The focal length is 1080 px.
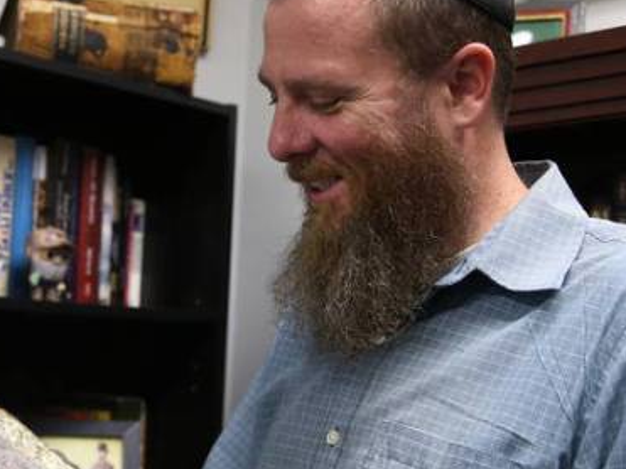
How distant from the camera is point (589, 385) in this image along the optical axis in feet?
3.00

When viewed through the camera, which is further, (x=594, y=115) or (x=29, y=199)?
(x=29, y=199)

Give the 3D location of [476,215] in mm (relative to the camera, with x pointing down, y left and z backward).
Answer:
(-18, -157, -1082)

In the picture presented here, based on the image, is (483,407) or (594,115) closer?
(483,407)

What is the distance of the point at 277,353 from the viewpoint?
1.21 metres

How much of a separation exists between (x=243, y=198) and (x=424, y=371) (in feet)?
4.49

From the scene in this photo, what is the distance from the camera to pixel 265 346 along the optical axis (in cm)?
222

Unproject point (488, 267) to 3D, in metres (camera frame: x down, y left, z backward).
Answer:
(0.03, -0.16, -1.00)

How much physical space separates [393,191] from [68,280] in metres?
0.91

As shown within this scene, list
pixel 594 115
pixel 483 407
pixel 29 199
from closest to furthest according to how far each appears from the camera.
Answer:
1. pixel 483 407
2. pixel 594 115
3. pixel 29 199

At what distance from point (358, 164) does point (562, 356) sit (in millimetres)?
267

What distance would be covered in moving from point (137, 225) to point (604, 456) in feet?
3.96

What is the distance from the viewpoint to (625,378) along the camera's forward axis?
0.89 m

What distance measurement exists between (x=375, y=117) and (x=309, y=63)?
0.08 meters

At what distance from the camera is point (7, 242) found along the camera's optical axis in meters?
1.72

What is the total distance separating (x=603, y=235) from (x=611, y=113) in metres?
0.43

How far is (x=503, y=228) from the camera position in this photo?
1.03 m

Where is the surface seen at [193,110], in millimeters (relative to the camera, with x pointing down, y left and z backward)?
(-212, 208, -1858)

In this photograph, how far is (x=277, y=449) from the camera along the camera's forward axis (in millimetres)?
1086

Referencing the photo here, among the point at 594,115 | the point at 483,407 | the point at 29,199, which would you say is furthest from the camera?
the point at 29,199

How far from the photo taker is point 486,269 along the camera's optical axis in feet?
3.28

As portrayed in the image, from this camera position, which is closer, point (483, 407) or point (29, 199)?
point (483, 407)

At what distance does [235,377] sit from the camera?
226 cm
